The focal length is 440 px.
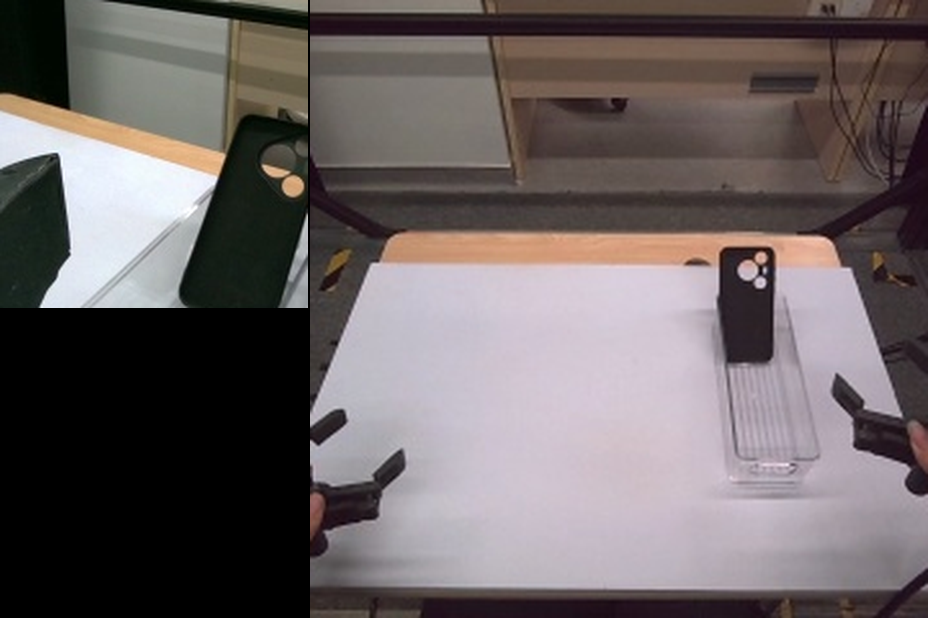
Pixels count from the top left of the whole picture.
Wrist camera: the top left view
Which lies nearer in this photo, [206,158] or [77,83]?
[206,158]

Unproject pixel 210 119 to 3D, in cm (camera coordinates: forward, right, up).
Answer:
(173.9, 23.0, 13.7)

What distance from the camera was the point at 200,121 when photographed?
1.771m

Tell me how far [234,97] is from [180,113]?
0.849 ft

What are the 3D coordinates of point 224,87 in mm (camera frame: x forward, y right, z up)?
(1642, 271, 253)

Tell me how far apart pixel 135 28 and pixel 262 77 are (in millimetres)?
555

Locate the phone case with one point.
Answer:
[252, 216]

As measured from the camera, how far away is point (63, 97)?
1.799 m

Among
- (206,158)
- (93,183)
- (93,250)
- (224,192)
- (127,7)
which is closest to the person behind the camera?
(224,192)

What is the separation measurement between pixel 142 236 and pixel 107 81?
62.91 inches

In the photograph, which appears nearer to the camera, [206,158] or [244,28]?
[206,158]

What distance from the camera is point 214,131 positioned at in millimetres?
1755

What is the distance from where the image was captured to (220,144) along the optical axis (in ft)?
5.782

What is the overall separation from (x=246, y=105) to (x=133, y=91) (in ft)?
1.623

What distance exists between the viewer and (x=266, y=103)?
160.2 cm

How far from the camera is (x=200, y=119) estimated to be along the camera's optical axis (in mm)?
1768

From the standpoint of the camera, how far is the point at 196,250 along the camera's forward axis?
347 mm

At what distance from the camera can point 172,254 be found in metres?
0.324
